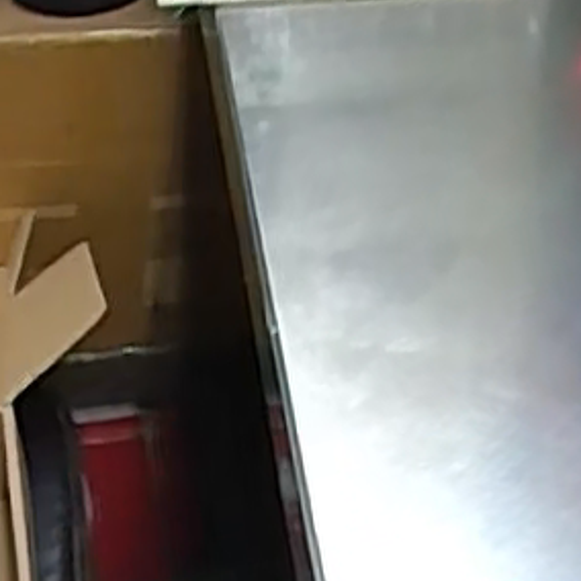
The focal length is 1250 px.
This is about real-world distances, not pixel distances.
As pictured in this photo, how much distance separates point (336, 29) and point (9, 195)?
0.990 ft

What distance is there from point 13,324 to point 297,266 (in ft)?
1.233

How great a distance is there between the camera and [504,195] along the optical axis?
1.690ft

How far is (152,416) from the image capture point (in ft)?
3.543

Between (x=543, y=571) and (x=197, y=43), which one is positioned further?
(x=197, y=43)

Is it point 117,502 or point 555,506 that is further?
point 117,502

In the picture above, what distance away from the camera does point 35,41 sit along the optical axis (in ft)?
2.517

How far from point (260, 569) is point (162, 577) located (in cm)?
9.4

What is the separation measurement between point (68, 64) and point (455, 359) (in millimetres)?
416

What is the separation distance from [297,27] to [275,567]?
0.711m

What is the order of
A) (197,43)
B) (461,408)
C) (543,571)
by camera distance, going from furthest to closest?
(197,43), (461,408), (543,571)

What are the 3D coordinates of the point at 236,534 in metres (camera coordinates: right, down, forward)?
(-0.051, 0.229, 1.193)

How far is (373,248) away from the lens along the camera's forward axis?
496 millimetres

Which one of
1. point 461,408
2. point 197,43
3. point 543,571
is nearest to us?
point 543,571

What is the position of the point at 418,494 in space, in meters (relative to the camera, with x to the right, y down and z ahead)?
(0.041, 0.066, 0.408)

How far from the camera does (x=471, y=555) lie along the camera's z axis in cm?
39.1

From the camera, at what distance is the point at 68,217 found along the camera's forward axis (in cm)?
86.7

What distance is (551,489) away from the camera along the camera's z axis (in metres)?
0.410

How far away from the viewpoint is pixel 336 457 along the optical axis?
421mm

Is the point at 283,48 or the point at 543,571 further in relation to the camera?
the point at 283,48

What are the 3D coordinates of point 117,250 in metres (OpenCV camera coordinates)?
(-0.124, -0.029, 0.901)

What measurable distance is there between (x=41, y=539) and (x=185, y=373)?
1.311 feet

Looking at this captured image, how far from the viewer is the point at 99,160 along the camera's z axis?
83.6 centimetres
